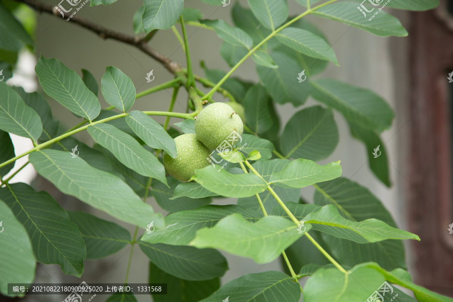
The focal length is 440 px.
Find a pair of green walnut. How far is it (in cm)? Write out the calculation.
Position in the image: (203, 140)
Endpoints: (170, 174), (232, 108)
Apparent size = sqrt((232 - 170)^2 + (174 - 108)^2) = 91 px
True size ≈ 7.6 cm
Distance from the camera = focal length * true size / apparent size = 440 * 7.6 / 91 = 36.7 cm
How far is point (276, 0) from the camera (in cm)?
45.2
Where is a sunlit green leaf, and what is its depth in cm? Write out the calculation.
Position in the image: (195, 222)
Endpoints: (141, 238), (256, 211)
Apparent size = sqrt((256 - 141)^2 + (238 - 211)^2) = 118 px
True size ≈ 8.8 cm
Distance from the camera = focal length * true size / apparent size = 440 * 8.8 / 118 = 32.8 cm
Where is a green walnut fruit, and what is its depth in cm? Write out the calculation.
Position in the image: (186, 157)
Endpoints: (172, 175), (199, 141)
Apparent size = sqrt((199 - 172)^2 + (175 - 141)^2) = 43 px
True size ≈ 3.8 cm
Distance from the camera = focal length * true size / apparent size = 440 * 3.8 / 43 = 38.9 cm
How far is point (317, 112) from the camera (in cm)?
48.9
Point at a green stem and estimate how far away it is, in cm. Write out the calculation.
Position in the image: (296, 223)
Endpoints: (246, 160), (346, 273)
Apparent size = sqrt((346 - 246)^2 + (273 - 160)^2) = 151 px
True size ≈ 10.6 cm
Distance from the camera = focal length * true size / apparent size = 440 * 10.6 / 151 = 30.9 cm
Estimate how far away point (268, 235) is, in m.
0.280
